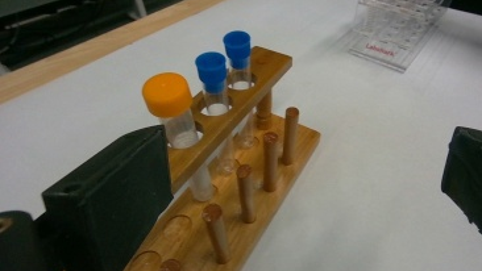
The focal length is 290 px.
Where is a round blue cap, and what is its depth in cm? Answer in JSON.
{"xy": [210, 61], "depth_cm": 15.4}
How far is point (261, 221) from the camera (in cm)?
20.2
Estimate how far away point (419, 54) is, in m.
0.392
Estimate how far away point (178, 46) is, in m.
0.394
